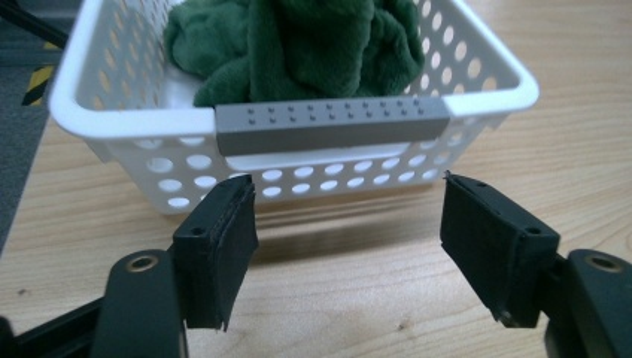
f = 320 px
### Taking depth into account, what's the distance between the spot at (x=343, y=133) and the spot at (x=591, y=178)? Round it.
20 cm

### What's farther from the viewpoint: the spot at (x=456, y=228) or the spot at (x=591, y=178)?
the spot at (x=591, y=178)

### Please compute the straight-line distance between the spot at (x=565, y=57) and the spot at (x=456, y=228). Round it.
30 cm

